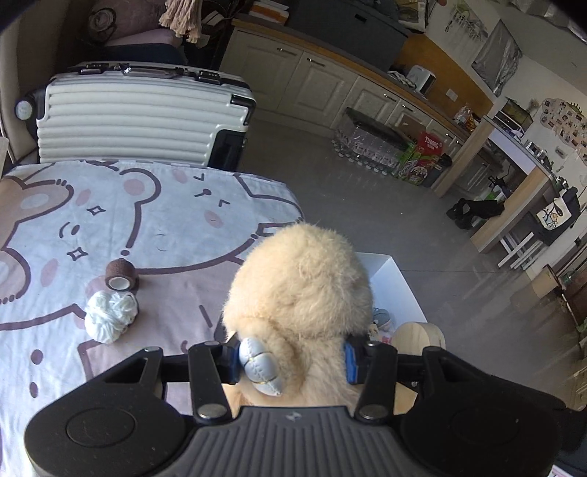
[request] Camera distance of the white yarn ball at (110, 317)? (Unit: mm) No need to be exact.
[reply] 267 mm
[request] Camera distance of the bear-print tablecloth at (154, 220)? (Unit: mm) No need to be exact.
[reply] 427 mm
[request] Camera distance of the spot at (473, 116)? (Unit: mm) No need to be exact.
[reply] 2121 mm
